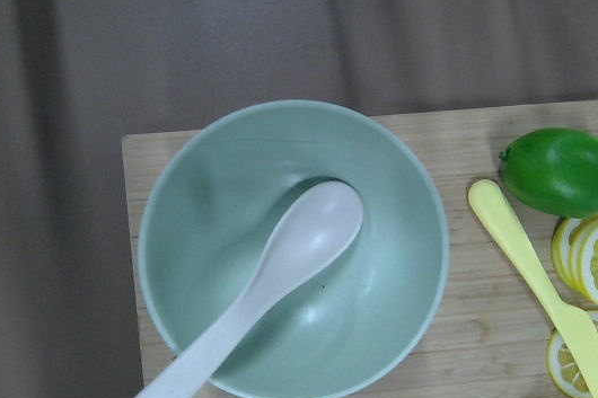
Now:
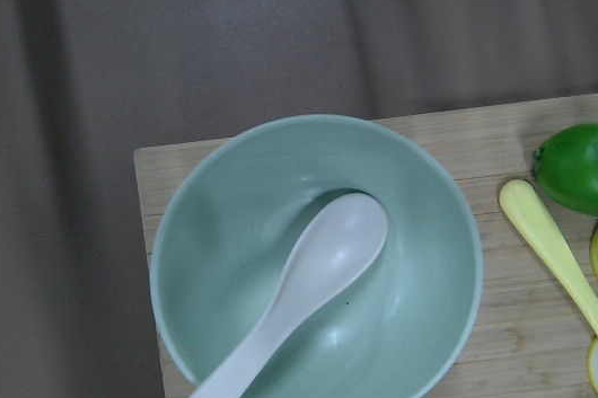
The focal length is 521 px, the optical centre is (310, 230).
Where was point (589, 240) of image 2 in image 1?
[550, 239]
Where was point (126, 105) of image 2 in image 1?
[116, 94]
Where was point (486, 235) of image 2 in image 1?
[455, 230]
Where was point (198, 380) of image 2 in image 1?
[179, 348]
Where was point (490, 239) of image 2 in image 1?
[458, 235]
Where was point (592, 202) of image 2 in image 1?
[553, 201]
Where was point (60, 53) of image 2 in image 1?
[53, 41]
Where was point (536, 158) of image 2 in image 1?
[502, 159]
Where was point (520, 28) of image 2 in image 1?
[492, 39]
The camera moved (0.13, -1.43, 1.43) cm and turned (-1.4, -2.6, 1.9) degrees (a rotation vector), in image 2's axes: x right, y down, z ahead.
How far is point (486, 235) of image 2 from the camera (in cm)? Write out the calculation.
Match in image 1: (455, 230)
Lens distortion: small
Without the rotation = (455, 230) rotated by (1.4, 2.6, -1.9) degrees = (481, 212)
Shift in y = 212 - 235 = -23 px
Pixels from centre = 212 - 230 = -18 px
Depth = (focal length * move down - pixels from centre * move ahead) / shift = (521 * (-1.43) - (-18) * 1.43) / (-23) = (-745.03 - (-25.74)) / (-23) = -719.29 / (-23) = 31.3 cm
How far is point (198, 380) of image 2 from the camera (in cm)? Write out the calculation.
Match in image 1: (179, 348)
Lens distortion: small
Without the rotation = (179, 348) rotated by (1.4, 2.6, -1.9) degrees = (208, 337)
Shift in y = 337 - 380 = -43 px
Pixels from centre = 337 - 230 = 107 px
Depth = (focal length * move down - pixels from centre * move ahead) / shift = (521 * (-1.43) - 107 * 1.43) / (-43) = (-745.03 - 153.01) / (-43) = -898.04 / (-43) = 20.9 cm
